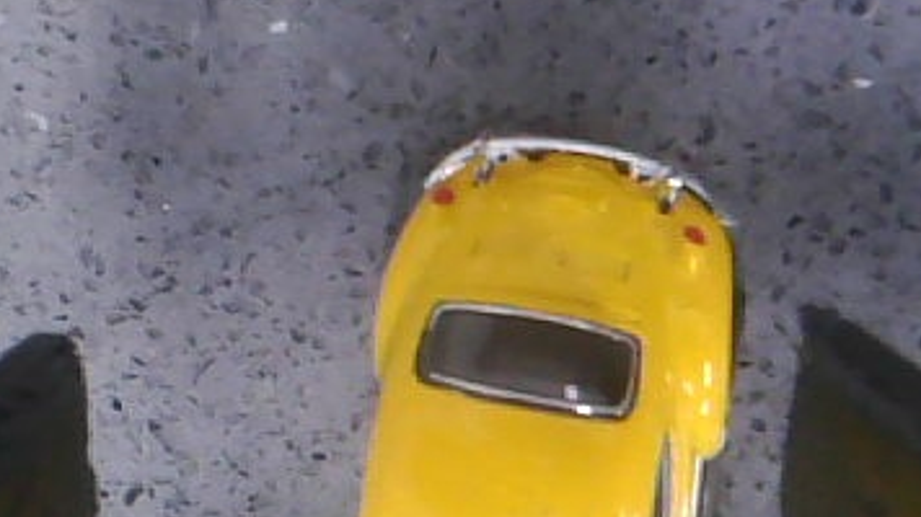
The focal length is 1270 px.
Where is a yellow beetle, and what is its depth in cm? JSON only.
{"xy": [560, 314], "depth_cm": 13.8}
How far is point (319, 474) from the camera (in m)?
0.187
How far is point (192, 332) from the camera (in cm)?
19.0
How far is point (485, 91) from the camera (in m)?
0.173
